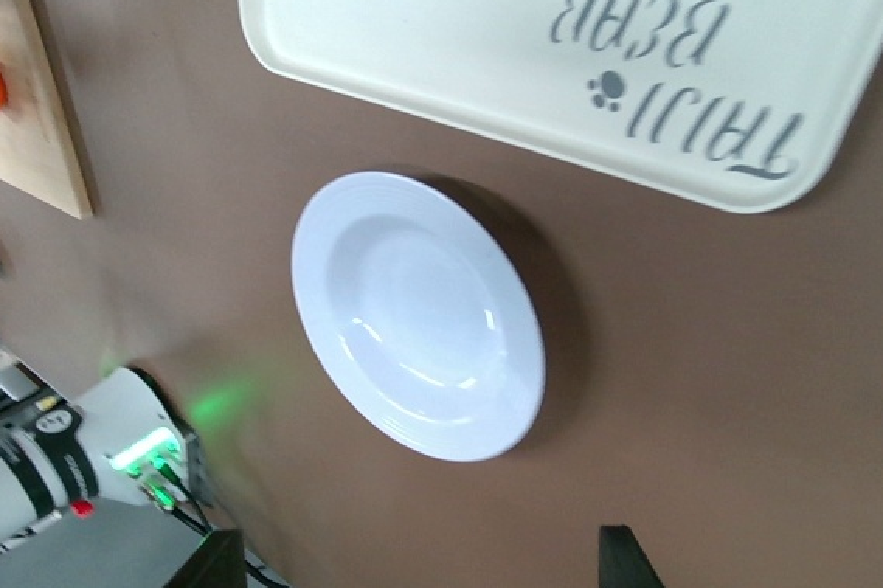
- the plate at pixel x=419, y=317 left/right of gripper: Left
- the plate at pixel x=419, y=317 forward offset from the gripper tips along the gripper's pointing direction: 11 in
